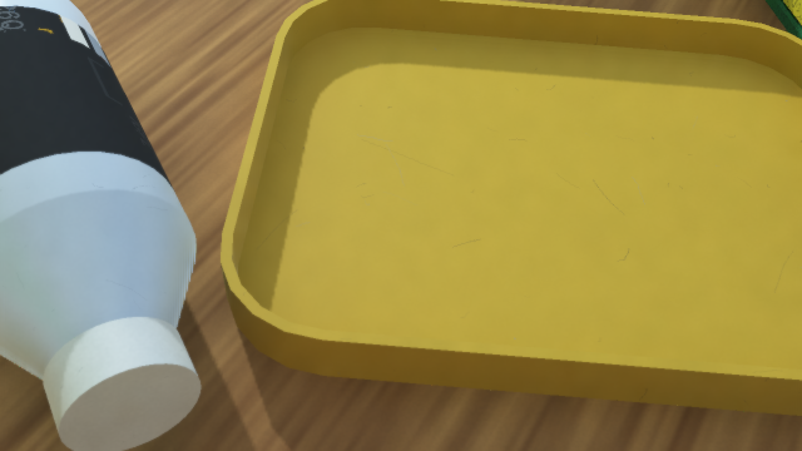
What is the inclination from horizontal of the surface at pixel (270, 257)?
0°
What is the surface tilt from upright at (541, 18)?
0°
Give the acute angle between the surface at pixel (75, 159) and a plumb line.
76°
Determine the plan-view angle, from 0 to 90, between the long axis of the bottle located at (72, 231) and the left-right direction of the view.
61°
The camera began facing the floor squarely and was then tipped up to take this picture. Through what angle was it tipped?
41°
